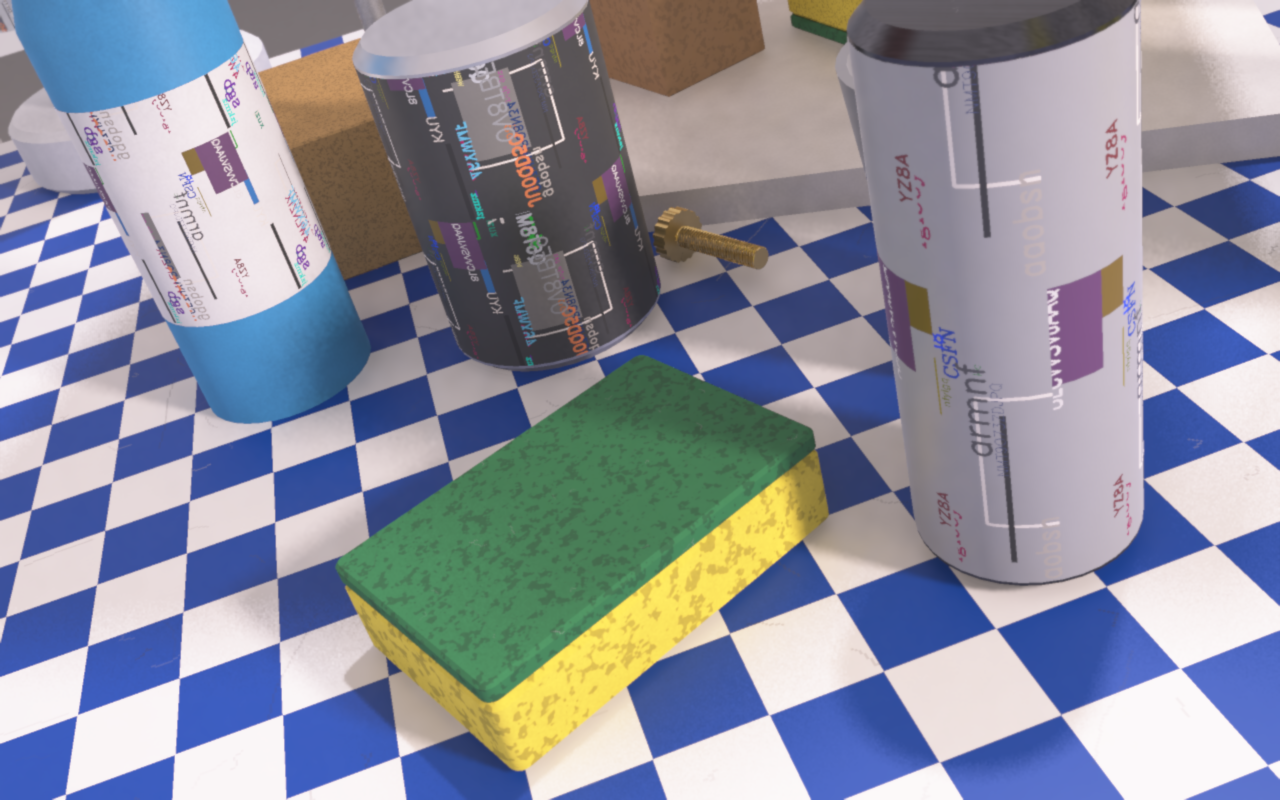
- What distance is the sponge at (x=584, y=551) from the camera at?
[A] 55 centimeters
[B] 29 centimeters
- [B]
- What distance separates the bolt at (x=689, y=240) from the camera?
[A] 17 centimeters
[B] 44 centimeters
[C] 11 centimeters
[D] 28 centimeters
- [B]
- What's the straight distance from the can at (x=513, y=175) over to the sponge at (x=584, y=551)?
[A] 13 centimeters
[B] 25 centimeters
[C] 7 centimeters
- [A]
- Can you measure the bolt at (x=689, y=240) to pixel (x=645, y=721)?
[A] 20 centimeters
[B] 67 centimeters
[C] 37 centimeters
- [A]
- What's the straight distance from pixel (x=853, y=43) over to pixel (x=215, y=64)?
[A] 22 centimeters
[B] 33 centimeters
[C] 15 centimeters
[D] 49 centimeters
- [A]
